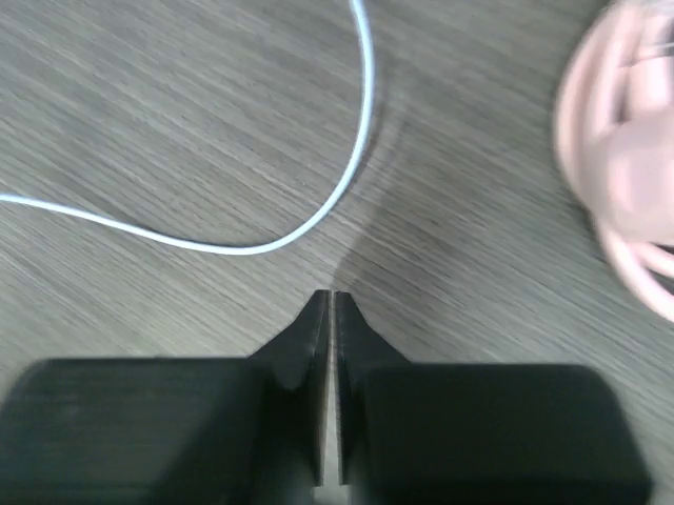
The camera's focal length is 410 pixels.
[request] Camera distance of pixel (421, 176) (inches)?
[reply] Roughly 5.9 inches.
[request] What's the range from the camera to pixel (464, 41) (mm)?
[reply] Maybe 138 millimetres.
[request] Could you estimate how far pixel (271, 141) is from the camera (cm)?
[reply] I'd say 16.1 centimetres.
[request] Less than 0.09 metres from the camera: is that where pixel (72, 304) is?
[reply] nope
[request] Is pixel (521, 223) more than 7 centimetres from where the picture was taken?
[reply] yep
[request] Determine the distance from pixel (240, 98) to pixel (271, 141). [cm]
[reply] Approximately 2.1 centimetres.
